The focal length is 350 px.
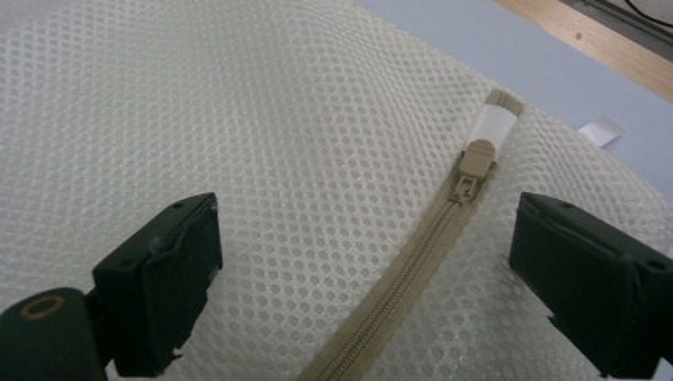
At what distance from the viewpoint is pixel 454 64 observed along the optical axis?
5.79 inches

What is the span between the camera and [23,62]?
0.127 m

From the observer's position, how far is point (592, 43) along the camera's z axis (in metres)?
0.195

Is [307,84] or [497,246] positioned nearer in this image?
[497,246]

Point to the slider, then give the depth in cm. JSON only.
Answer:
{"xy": [475, 162], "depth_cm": 11.2}

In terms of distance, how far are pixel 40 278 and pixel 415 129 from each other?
121 mm

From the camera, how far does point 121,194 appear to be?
0.315ft

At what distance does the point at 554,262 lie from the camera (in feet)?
0.254

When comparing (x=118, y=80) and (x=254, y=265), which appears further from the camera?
(x=118, y=80)

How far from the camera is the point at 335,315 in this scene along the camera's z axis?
0.291ft

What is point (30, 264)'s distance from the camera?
9.9cm

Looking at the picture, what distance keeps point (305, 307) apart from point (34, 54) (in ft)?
0.457

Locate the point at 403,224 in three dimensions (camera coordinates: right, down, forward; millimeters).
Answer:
(20, 10, 100)

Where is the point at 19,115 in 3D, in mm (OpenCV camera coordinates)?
(-111, -26, 120)

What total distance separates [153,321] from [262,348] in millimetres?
31

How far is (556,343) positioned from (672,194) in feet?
0.328

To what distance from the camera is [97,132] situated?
121mm
